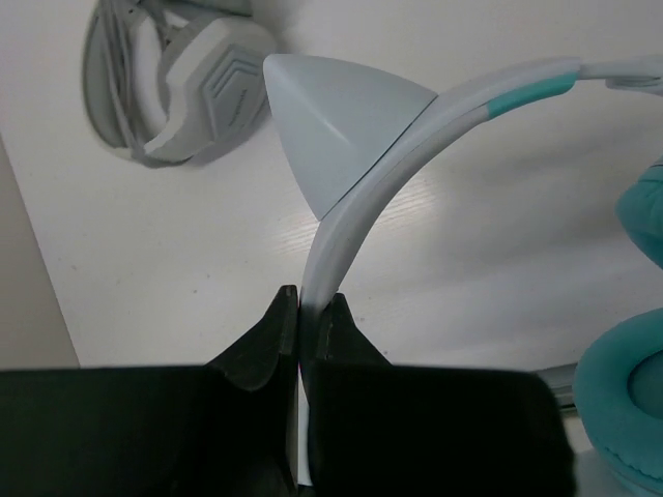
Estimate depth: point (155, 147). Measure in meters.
around 0.360 meters
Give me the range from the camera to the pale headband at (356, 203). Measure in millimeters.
around 114 millimeters
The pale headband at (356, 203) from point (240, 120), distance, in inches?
around 11.6 inches
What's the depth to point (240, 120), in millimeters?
around 373 millimeters
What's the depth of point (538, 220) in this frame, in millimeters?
around 333 millimeters
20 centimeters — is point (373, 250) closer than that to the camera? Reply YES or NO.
NO
